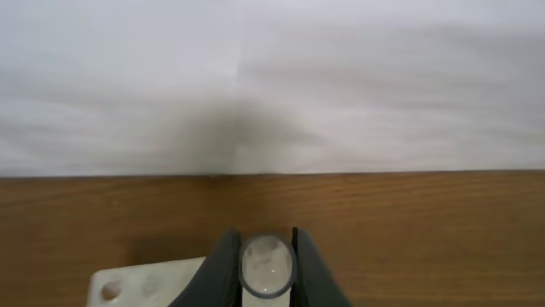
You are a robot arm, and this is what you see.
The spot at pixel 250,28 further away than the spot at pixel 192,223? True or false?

False.

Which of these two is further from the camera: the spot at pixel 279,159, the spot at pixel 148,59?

The spot at pixel 279,159.

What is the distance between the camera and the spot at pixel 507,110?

34.3 cm.

